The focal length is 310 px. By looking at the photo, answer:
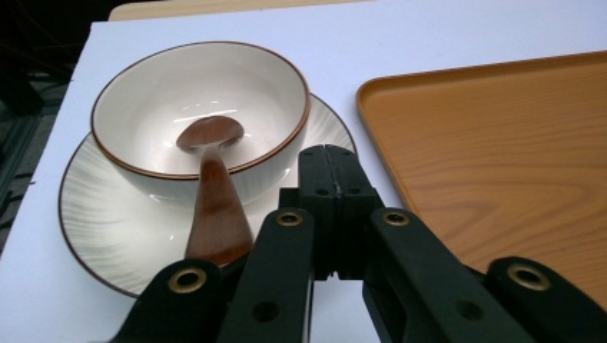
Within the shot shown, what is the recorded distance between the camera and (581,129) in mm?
266

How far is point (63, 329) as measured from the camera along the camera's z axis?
160mm

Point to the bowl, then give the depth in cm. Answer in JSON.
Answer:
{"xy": [201, 107], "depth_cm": 21.7}

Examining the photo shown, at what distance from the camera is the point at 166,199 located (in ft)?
0.500

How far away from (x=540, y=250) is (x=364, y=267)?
0.569ft

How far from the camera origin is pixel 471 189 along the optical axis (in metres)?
0.222

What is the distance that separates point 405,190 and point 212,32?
0.929 ft

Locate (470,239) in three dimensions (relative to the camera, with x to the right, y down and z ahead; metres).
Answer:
(0.106, 0.043, 0.197)

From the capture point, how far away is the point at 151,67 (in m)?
0.192

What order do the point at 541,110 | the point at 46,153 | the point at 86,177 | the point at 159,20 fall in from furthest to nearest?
the point at 159,20 > the point at 541,110 > the point at 46,153 > the point at 86,177

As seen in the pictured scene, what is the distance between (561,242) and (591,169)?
0.274ft

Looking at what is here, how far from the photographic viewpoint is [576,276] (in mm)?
184

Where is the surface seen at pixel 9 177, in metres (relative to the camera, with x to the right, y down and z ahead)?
(-0.983, 0.020, 1.031)

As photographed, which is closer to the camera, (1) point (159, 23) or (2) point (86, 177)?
(2) point (86, 177)

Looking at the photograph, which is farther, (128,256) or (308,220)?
(128,256)

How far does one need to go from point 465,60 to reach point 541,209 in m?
0.189

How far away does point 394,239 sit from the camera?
0.224 ft

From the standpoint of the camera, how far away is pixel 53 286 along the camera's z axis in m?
0.174
